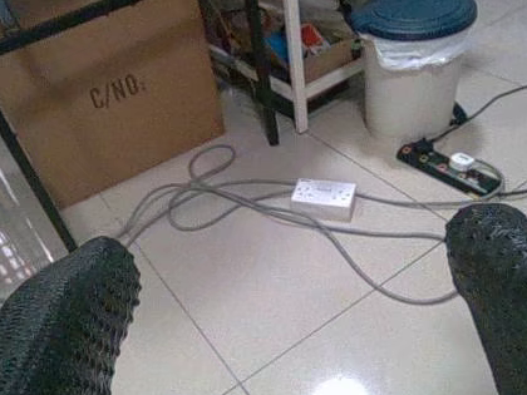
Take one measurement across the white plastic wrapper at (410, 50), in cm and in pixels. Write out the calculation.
Actual span ~ 19.8 cm
Endpoints: (376, 53), (468, 47)
Span in the image = sqrt((468 - 376)**2 + (53 - 47)**2) = 92 px
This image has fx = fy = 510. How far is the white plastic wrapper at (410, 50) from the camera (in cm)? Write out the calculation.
Distance from the camera = focal length * actual span / span in the image = 510 * 19.8 / 92 = 109.8 cm
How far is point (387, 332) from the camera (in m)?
0.92
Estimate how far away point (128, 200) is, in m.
1.27
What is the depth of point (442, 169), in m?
1.16
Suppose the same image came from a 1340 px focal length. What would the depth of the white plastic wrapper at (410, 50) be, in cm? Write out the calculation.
Distance from the camera = focal length * actual span / span in the image = 1340 * 19.8 / 92 = 288.4 cm
